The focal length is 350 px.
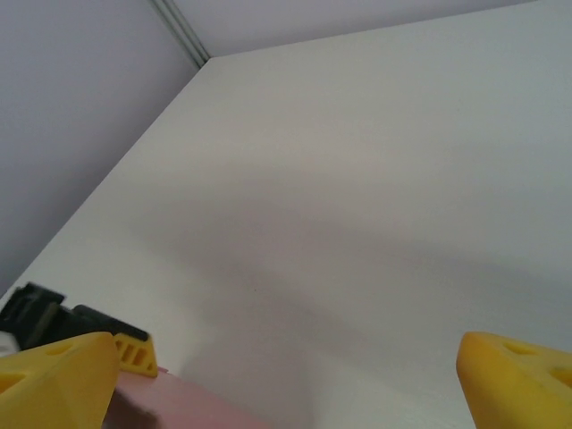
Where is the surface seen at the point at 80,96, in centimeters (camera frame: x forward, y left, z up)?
(68.4, 40.9, 23.4)

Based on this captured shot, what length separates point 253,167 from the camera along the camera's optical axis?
1.541 feet

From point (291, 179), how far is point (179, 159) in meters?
0.25

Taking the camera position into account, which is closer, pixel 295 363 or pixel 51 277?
pixel 295 363

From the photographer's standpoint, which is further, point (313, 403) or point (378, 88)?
point (378, 88)

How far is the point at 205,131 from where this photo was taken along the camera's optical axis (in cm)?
59.4

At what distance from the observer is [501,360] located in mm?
77

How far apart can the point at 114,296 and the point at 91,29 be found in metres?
0.54

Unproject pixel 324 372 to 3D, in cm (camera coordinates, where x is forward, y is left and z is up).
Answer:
(27.0, -2.9, -12.3)

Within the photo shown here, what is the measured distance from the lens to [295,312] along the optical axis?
12.29 inches

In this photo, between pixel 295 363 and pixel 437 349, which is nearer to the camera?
pixel 437 349

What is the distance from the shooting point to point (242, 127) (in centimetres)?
54.5

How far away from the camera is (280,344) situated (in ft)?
0.99

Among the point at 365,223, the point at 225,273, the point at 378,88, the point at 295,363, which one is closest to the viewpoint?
the point at 295,363

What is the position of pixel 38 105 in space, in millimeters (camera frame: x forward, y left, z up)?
(639, 460, 200)

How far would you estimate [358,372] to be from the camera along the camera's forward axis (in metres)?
0.26

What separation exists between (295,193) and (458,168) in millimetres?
170

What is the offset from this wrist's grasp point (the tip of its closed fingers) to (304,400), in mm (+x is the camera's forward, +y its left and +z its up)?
(170, -12, -106)

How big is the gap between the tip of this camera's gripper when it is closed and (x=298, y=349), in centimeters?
21.1

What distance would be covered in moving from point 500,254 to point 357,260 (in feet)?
0.36

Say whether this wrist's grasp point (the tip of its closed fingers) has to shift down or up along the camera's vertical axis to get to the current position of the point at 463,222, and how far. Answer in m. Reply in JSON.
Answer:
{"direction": "up", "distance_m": 0.028}

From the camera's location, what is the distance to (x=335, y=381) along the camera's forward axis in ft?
0.86

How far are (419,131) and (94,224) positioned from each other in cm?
52.3

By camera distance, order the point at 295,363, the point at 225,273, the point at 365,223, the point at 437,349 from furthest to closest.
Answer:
the point at 225,273 → the point at 365,223 → the point at 295,363 → the point at 437,349

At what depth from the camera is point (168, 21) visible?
76.3cm

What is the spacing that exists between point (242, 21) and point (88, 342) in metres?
0.74

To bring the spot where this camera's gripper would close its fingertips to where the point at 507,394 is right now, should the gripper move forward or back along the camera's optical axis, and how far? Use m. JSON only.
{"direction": "back", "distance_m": 0.018}
